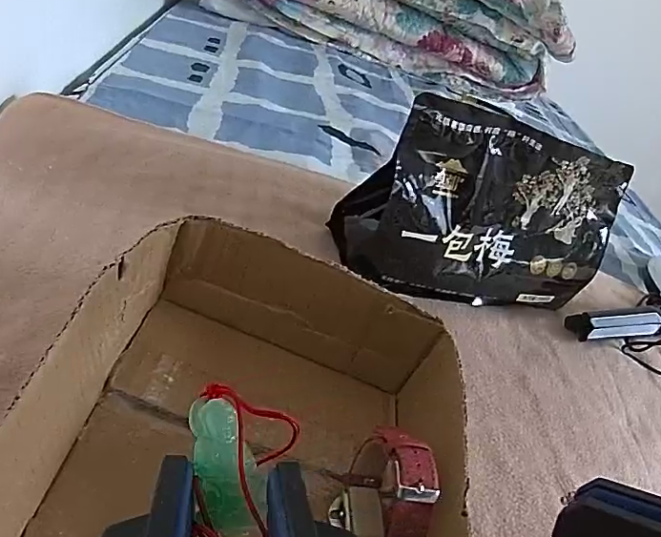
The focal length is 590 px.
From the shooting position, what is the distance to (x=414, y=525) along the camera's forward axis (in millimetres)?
225

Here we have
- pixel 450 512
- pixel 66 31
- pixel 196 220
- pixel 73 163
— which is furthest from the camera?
pixel 66 31

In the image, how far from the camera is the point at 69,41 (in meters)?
0.557

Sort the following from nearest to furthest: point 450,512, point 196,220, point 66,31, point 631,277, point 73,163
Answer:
point 450,512, point 196,220, point 73,163, point 66,31, point 631,277

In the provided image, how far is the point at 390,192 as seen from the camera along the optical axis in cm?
39.1

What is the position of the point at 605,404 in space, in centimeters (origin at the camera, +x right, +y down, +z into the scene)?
(22.9, 10.4, 43.7)

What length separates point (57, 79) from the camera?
0.554 metres

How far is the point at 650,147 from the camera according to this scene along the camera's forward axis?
171.0cm

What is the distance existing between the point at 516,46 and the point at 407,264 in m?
0.847

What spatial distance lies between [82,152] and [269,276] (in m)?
0.220

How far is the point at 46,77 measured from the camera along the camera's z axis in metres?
0.522

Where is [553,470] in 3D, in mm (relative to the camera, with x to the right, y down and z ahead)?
(152, 127, 353)

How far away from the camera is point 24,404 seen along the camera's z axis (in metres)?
0.182

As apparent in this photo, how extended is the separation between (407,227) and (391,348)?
0.345 feet

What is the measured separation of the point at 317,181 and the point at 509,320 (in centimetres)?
20.6

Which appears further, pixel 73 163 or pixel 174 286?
pixel 73 163

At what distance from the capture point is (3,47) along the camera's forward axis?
400mm

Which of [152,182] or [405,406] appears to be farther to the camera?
[152,182]

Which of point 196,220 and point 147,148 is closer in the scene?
point 196,220

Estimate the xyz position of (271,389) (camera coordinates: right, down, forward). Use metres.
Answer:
(-0.031, 0.065, 0.311)

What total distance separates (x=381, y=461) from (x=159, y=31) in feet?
2.613

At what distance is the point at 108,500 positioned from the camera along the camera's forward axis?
8.77 inches

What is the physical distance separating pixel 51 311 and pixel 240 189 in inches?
8.23
